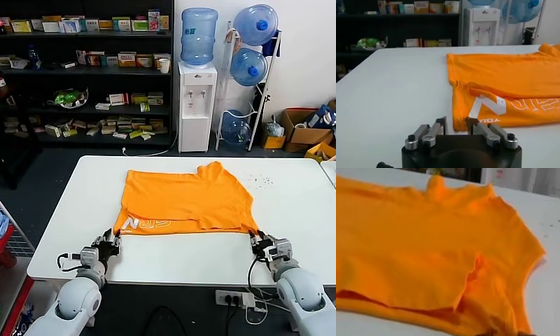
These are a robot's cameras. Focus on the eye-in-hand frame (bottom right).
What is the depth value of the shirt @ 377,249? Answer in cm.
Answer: ~34.7 cm.
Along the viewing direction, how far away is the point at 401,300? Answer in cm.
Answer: ~27.0 cm.
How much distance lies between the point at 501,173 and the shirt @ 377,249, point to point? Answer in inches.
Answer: ~49.5 in.
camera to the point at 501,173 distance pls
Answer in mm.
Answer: ~1466 mm.
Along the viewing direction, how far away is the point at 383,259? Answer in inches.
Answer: ~12.9 in.
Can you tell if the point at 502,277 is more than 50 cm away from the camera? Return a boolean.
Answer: False
